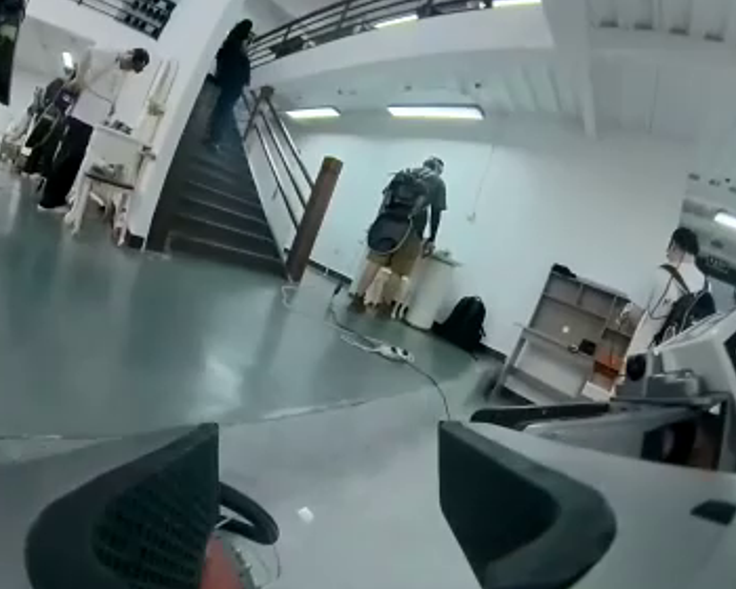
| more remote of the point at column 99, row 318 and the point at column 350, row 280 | the point at column 350, row 280 |
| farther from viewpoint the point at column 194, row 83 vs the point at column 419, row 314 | the point at column 419, row 314 |
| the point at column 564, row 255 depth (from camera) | 2.74 m |
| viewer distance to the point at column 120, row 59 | 1.62 m |
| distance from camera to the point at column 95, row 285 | 1.10 m |
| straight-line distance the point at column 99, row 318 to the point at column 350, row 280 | 3.45 m |
